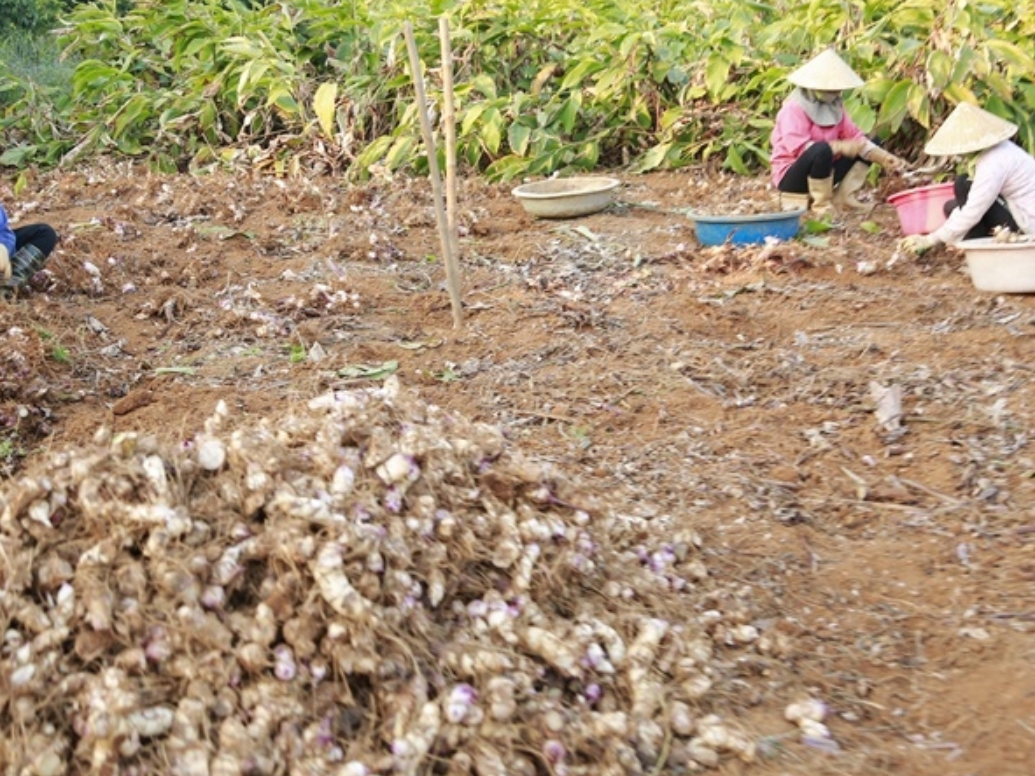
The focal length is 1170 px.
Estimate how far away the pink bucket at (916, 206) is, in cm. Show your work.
Edges: (888, 203), (953, 191)
Real span ≈ 27.7 cm
Apparent span = √((953 - 888)² + (203 - 191)²) = 66 px
Depth = focal length × real span / apparent span = 1170 × 27.7 / 66 = 491.0 cm
